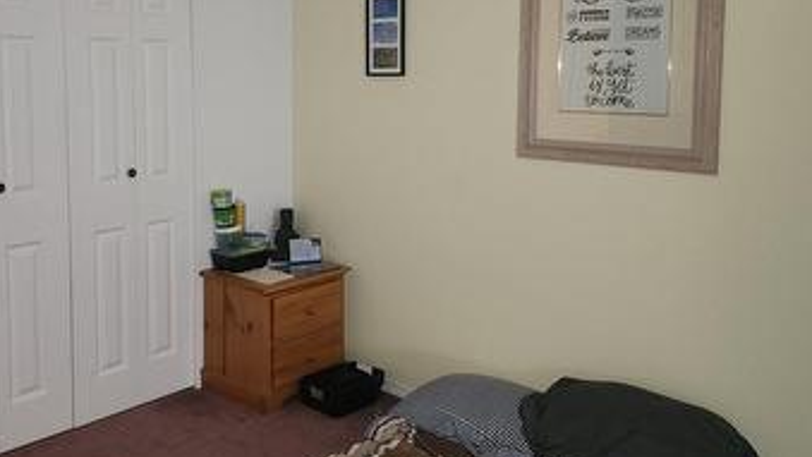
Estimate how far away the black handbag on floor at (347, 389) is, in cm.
346.1
